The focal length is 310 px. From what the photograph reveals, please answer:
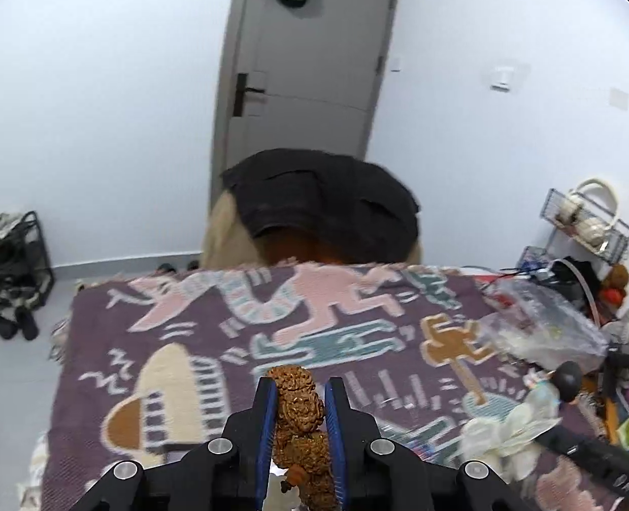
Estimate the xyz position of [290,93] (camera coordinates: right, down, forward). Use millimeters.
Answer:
(-114, -853, 1475)

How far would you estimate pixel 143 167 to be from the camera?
138.0cm

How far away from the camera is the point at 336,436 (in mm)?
80

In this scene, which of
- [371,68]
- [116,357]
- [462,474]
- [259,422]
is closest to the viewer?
[462,474]

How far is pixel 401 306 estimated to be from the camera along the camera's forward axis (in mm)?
521

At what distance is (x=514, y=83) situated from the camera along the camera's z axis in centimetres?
84.5

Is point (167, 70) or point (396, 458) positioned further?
point (167, 70)

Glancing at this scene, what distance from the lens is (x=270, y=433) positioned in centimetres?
8.2

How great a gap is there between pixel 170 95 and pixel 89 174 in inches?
22.30

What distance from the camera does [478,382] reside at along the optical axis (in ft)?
1.284

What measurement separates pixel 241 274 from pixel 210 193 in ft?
4.138

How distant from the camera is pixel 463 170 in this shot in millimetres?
1148

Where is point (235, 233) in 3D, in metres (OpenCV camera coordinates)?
(-0.162, -0.048, 0.630)

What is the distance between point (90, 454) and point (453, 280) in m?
0.683

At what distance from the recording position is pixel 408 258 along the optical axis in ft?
2.392

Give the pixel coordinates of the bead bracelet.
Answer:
(301, 429)

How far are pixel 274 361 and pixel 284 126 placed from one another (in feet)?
4.773
